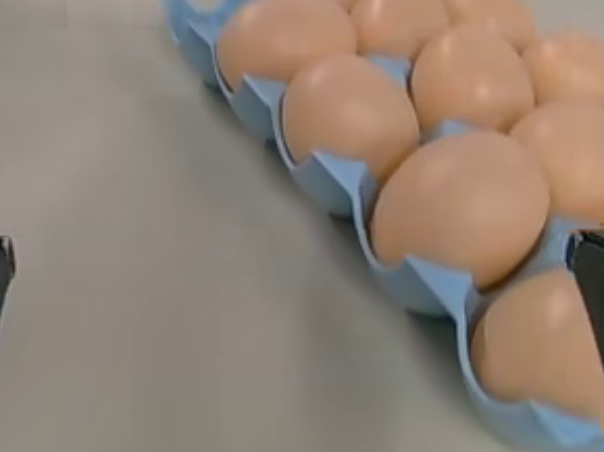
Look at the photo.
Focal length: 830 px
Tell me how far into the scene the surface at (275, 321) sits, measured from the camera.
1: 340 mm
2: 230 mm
2: 230 mm
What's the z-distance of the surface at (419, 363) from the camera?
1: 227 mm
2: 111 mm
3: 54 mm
1: 227 mm
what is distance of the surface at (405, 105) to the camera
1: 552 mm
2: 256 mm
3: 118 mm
2: 256 mm
